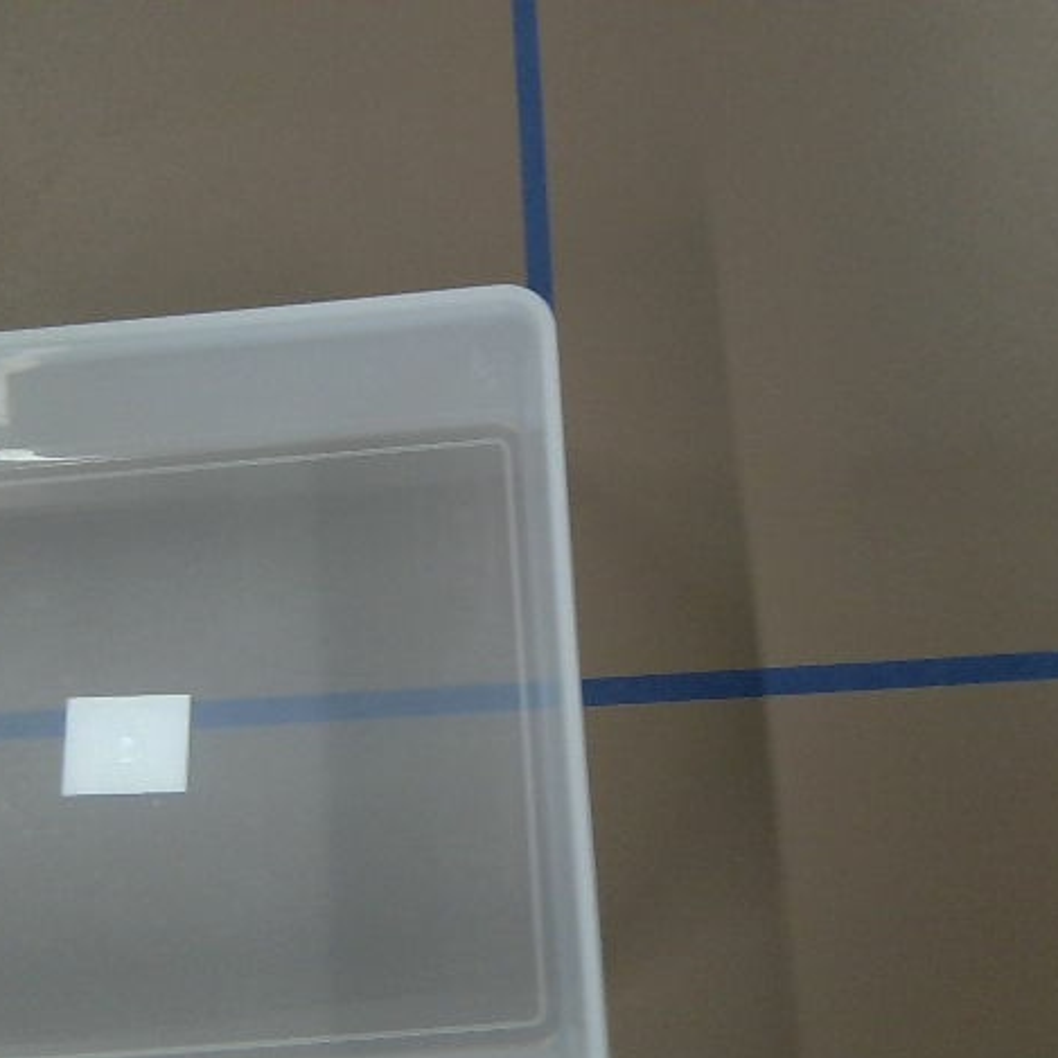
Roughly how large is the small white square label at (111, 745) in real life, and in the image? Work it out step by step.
True span ≈ 4.5 cm
Edges: (66, 745), (188, 745)
Span in pixels = 188 - 66 = 122 px
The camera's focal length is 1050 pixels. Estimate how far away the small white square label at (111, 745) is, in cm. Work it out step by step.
Depth = focal length * true span / span in pixels = 1050 * 4.5 / 122 = 38.7 cm
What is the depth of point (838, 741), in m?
0.38
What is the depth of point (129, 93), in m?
0.43
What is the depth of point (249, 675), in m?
0.39
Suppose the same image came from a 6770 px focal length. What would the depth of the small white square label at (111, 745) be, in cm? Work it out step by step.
Depth = focal length * true span / span in pixels = 6770 * 4.5 / 122 = 249.7 cm
